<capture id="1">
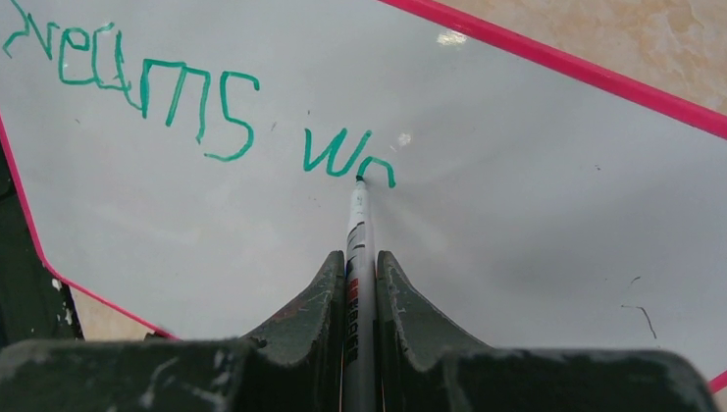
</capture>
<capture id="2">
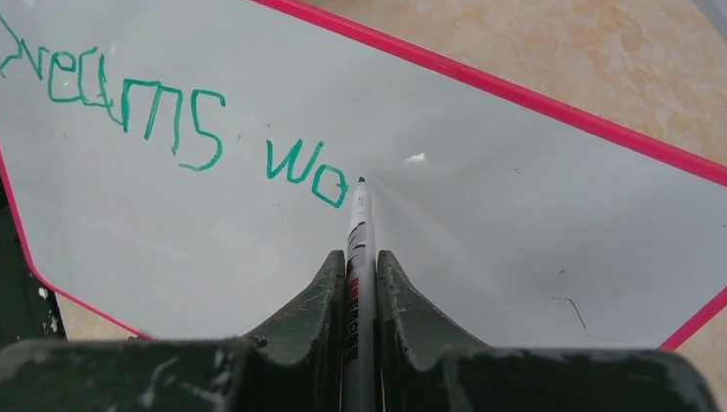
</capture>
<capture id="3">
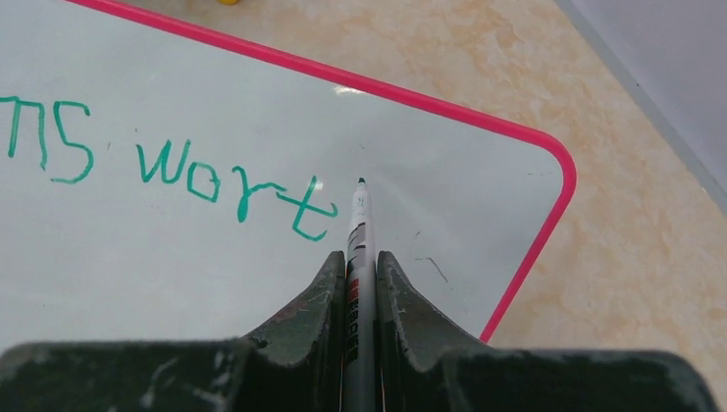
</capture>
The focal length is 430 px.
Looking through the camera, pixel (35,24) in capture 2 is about 229 mm away.
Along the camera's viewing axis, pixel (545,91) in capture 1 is 143 mm out.
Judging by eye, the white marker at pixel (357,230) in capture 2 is 154 mm from the camera.
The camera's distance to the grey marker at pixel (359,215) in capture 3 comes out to 164 mm.
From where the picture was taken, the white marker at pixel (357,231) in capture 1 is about 152 mm away.
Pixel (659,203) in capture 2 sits 161 mm from the camera.
